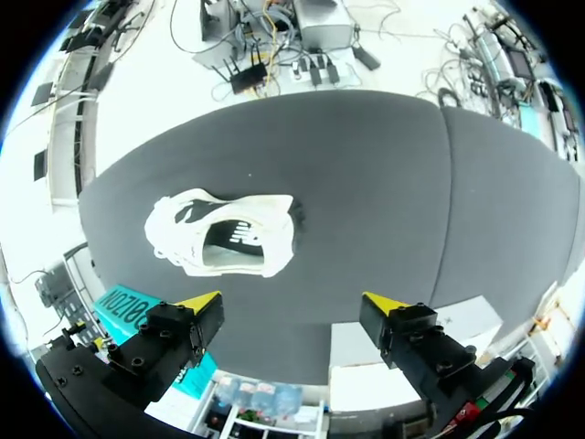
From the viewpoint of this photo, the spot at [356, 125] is twenty-three centimetres away.
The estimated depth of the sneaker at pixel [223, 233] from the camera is twenty-seven centimetres.
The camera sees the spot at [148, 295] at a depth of forty-three centimetres.
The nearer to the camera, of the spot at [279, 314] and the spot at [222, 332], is the spot at [279, 314].
